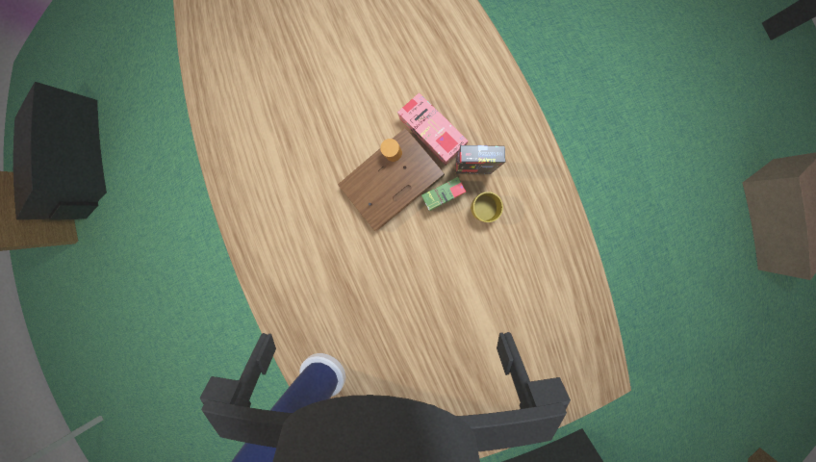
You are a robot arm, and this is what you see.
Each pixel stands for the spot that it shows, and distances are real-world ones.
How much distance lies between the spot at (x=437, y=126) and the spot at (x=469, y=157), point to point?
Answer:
11.4 centimetres.
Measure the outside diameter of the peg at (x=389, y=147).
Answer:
2.8 centimetres.
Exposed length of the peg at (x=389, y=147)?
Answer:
4.4 centimetres.
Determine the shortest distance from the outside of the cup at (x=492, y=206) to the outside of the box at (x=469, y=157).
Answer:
3.4 centimetres.
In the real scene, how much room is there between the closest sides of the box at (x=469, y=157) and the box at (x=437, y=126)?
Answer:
0.6 centimetres.
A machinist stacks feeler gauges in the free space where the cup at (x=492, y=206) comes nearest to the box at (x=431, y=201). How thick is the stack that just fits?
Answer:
1.8 centimetres.
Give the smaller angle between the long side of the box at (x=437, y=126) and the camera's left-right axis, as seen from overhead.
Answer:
47°.
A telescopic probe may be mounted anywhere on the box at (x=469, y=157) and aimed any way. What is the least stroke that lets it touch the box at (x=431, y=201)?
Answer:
1.0 centimetres.
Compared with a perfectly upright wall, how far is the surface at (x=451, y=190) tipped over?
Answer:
90°.
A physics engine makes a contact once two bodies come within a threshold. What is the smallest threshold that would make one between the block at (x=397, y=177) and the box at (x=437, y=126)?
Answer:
0.7 centimetres.
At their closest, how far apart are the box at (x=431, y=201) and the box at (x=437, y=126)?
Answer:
3.0 centimetres.
